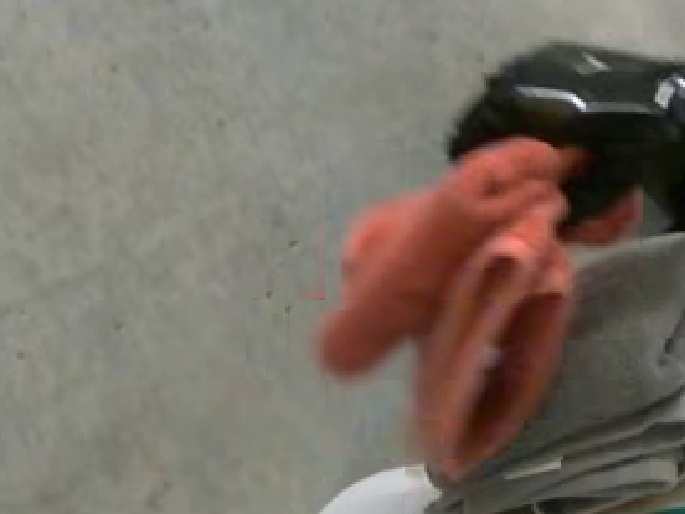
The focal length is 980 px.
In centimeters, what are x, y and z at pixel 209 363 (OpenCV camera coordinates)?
(-12.1, 9.7, 88.4)

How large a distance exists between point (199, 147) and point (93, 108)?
12.4 cm

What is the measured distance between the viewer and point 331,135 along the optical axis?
112.4 centimetres

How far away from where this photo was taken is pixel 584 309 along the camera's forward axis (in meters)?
0.59

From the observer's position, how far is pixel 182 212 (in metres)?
0.91

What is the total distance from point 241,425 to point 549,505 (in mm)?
351

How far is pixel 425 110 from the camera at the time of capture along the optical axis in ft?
4.27

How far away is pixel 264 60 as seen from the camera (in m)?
1.07

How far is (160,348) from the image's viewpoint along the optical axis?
0.84 metres

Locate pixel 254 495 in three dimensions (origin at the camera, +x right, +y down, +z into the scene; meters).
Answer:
(-0.080, 0.217, 0.882)

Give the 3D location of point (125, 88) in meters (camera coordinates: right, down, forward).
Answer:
(-0.201, -0.156, 0.900)

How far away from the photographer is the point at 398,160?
1.22 m

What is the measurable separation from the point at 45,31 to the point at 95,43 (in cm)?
5.3

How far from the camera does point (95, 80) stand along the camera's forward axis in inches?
34.48

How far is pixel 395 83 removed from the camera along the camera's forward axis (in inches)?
49.56

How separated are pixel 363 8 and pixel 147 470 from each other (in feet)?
2.28
